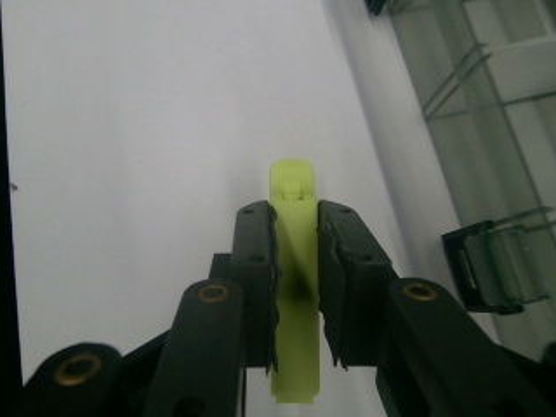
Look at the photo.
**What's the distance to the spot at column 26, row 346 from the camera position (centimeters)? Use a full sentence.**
The range from the camera to the spot at column 26, row 346 is 13cm.

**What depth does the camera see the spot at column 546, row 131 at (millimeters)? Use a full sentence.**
Along the camera's viewing axis, the spot at column 546, row 131 is 148mm out.

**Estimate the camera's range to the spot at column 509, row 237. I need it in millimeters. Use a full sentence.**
From the viewpoint of this photo, the spot at column 509, row 237 is 105mm away.

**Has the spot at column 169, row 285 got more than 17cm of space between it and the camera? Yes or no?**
No.

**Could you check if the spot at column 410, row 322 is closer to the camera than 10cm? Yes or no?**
Yes.

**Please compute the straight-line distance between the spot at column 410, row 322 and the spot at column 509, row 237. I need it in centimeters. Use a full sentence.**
The spot at column 509, row 237 lies at a distance from the spot at column 410, row 322 of about 6cm.

